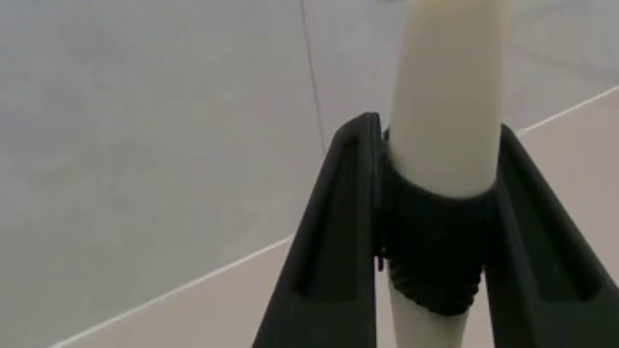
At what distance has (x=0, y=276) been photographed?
53.0 cm

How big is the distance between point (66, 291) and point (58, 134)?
0.160 meters

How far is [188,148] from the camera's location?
0.560 metres

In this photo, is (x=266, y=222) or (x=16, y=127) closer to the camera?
(x=16, y=127)

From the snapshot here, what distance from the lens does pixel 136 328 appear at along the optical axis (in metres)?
0.588

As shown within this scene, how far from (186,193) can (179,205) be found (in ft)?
0.047

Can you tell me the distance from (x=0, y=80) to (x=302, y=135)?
0.898 feet

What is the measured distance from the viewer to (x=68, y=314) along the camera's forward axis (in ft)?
1.894

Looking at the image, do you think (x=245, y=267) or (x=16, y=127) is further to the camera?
(x=245, y=267)

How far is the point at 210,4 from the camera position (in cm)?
51.2

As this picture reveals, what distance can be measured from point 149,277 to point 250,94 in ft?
0.704

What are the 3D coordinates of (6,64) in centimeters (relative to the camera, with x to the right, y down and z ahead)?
(-22.6, -8.2, 46.1)

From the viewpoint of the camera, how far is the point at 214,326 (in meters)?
0.578

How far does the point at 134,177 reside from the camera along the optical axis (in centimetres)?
54.9

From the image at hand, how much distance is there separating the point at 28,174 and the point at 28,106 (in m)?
0.059

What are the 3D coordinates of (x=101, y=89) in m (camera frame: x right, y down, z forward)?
(-0.171, -0.070, 0.499)

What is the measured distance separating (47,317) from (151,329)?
3.67 inches

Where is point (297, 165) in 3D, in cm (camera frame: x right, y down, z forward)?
(-1.2, -0.9, 63.0)

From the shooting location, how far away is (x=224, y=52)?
1.755 feet

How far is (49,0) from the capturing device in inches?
17.96
